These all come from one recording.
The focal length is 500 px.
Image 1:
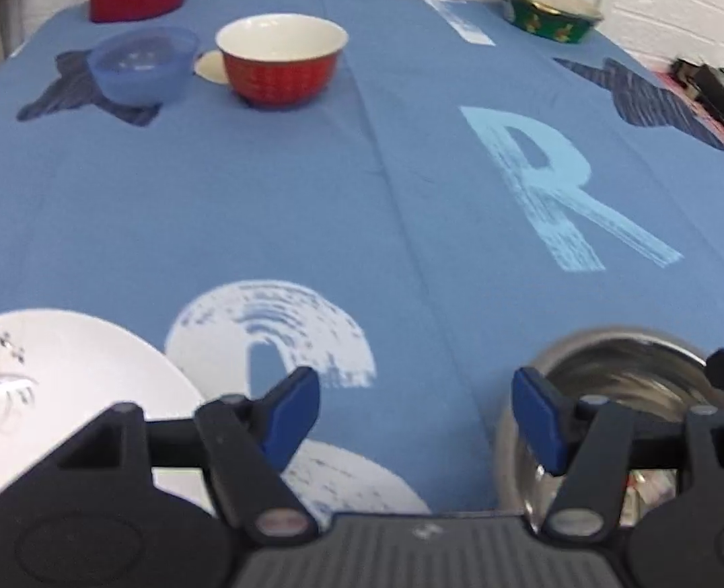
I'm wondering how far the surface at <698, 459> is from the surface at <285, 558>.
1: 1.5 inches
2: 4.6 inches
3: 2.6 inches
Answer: 3
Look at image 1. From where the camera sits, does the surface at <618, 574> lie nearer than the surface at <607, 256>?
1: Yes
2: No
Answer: 1
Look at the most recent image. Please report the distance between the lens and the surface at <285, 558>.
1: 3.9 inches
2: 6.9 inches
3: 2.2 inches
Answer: 3
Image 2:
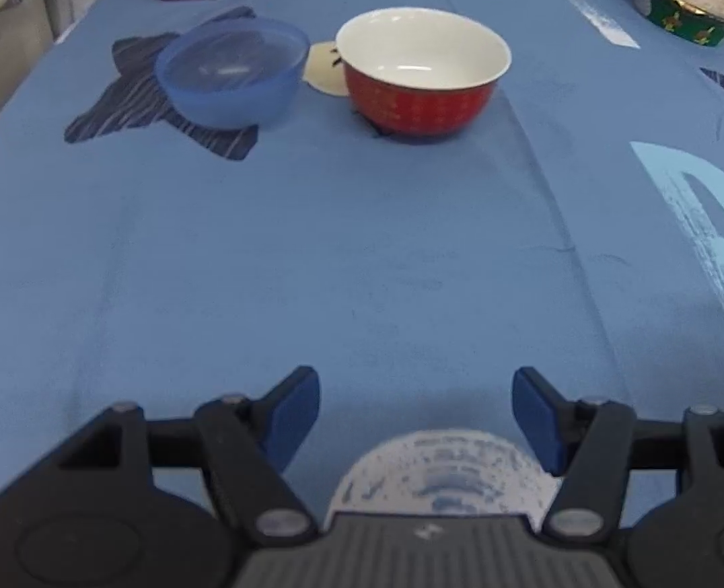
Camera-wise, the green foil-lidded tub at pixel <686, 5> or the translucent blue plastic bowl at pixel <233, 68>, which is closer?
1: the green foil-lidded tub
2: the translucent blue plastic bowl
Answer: 2
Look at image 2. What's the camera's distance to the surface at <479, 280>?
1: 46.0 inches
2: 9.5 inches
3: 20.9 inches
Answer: 2
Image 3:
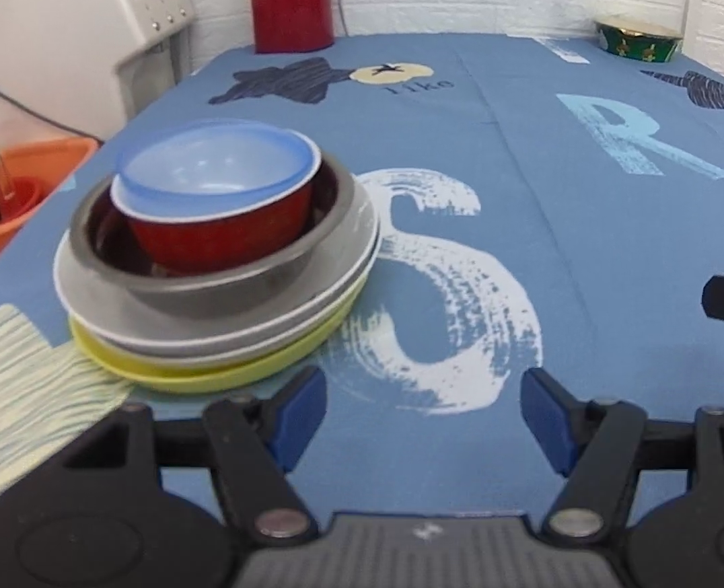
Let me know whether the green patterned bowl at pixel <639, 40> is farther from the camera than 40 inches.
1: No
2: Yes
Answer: 1
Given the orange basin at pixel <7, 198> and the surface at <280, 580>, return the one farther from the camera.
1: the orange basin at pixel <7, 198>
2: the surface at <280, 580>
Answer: 1
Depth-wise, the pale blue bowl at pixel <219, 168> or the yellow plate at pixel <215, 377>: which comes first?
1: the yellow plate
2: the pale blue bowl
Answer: 1
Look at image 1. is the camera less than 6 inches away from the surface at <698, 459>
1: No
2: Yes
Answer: 2
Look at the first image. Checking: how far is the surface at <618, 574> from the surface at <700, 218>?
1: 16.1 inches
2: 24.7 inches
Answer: 1
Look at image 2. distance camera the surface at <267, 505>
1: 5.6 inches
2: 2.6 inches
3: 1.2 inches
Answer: 2
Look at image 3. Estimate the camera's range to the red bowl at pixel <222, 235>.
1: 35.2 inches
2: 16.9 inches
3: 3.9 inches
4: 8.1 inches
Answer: 4
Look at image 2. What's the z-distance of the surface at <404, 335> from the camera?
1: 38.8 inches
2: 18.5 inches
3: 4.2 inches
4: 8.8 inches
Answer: 4
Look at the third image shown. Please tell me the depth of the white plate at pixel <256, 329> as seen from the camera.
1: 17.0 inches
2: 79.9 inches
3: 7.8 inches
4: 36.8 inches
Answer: 3
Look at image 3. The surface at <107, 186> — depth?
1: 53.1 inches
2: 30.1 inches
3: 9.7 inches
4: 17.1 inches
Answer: 3
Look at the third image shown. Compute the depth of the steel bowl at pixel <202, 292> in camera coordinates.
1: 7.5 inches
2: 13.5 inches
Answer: 1
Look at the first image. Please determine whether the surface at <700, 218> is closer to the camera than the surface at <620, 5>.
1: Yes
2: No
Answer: 1
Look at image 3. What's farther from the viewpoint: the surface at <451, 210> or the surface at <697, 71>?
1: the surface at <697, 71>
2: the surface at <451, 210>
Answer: 1
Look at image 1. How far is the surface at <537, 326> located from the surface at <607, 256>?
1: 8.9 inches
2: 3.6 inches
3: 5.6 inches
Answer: 2
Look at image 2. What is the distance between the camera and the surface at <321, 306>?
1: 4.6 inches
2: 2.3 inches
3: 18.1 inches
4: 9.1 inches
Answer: 4
